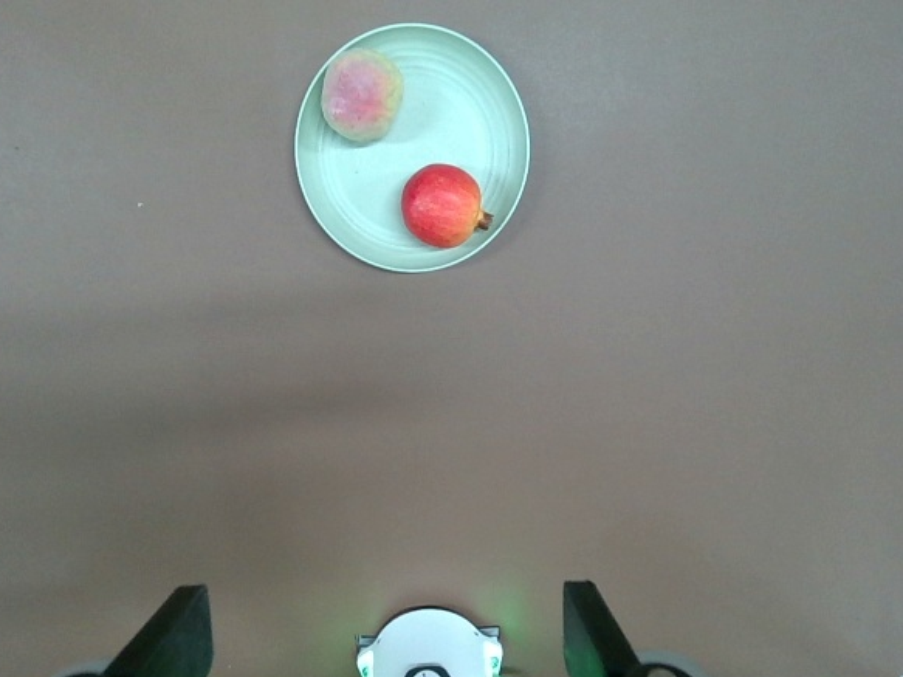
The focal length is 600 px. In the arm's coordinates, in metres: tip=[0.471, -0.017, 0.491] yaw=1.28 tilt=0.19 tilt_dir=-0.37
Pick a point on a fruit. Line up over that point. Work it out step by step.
Fruit: pixel (442, 197)
Going straight down, the gripper lands at: (417, 292)
Gap right in the picture ≈ 0.025 m
Gap up in the picture ≈ 0.097 m
Picture right, in the arm's axes = (cos(yaw), sin(yaw)) = (cos(1.28), sin(1.28)) = (0.287, 0.958)
Picture up, in the arm's axes = (-sin(yaw), cos(yaw)) = (-0.958, 0.287)
Move = gap right × picture right + gap up × picture up = 0.025 × (0.287, 0.958) + 0.097 × (-0.958, 0.287) = (-0.086, 0.052) m
Target = tip + move = (0.471, -0.017) + (-0.086, 0.052) = (0.385, 0.035) m
Distance to move = √((-0.086)² + 0.052²) = 0.100 m
Lined up to begin with (within 0.02 m)? 0.100 ≥ 0.02, so no
